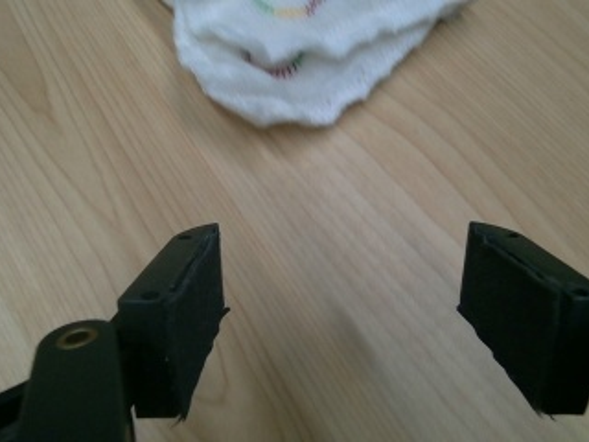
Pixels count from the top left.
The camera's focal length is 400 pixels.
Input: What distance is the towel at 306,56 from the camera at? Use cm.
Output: 16.8 cm
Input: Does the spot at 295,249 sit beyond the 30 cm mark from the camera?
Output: no
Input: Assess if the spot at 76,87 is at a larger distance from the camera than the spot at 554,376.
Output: yes
